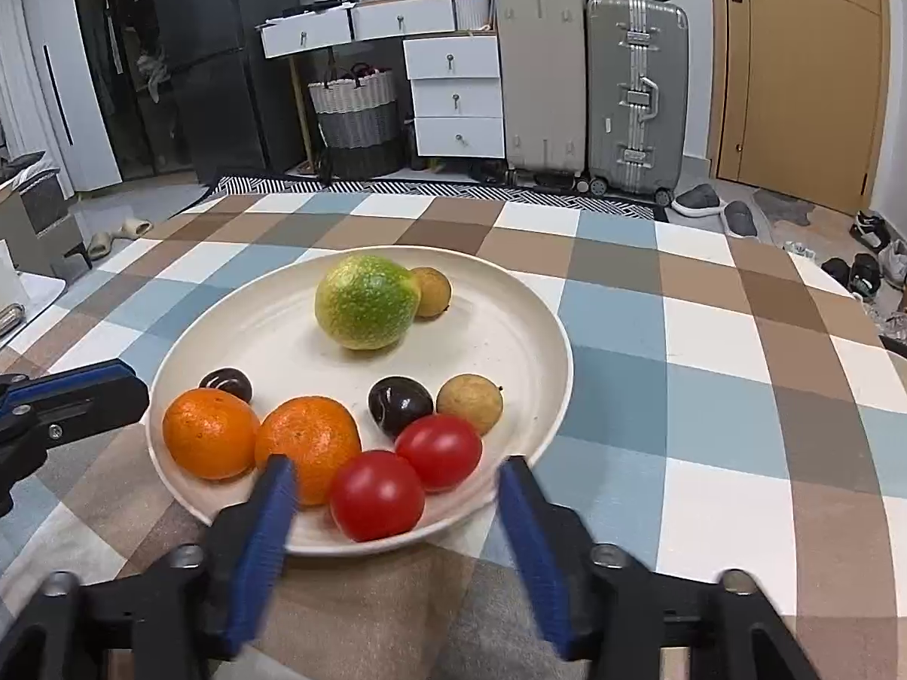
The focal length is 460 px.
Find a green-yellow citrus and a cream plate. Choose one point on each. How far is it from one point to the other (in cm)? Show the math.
Green-yellow citrus: at (366, 302), depth ≈ 21.1 cm
Cream plate: at (533, 323), depth ≈ 22.2 cm
Gap in the image plane ≈ 8.2 cm
Depth gap = 22.2 - 21.1 = 1.1 cm
Distance = √(gap in the image plane² + depth gap²) = √(8.2² + 1.1²) = 8.3 cm
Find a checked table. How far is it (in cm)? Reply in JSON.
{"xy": [715, 361], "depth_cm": 20.8}
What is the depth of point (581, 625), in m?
0.063
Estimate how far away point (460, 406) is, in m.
0.178
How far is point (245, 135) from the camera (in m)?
1.886
